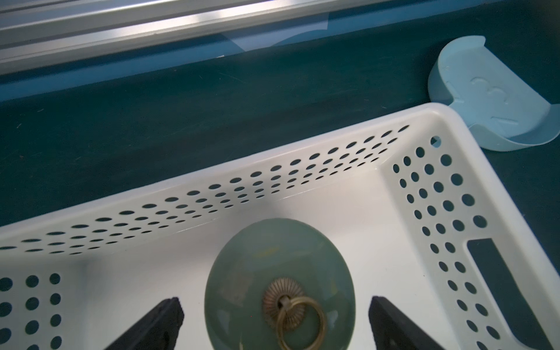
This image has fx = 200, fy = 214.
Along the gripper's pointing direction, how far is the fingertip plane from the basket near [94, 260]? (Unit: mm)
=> 70 mm.
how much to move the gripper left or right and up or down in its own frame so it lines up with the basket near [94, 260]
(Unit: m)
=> Left 0.166 m, down 0.046 m.
